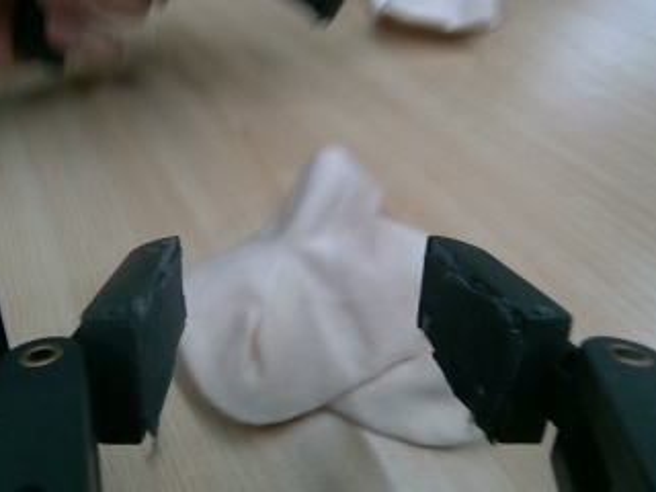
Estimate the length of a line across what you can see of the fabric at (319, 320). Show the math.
Actual size ≈ 9.7 cm
Opposite edges: (246, 240), (434, 444)
Size in the image = √((434 - 246)² + (444 - 240)²) = 277 px
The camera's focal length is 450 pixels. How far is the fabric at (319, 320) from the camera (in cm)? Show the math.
Distance = focal length · actual size / size in the image = 450 · 9.7 / 277 = 15.8 cm
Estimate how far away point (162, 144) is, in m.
0.220
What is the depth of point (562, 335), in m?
0.067
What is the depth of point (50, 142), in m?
0.222
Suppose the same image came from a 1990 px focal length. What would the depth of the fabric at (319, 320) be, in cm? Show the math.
Distance = focal length · actual size / size in the image = 1990 · 9.7 / 277 = 69.7 cm
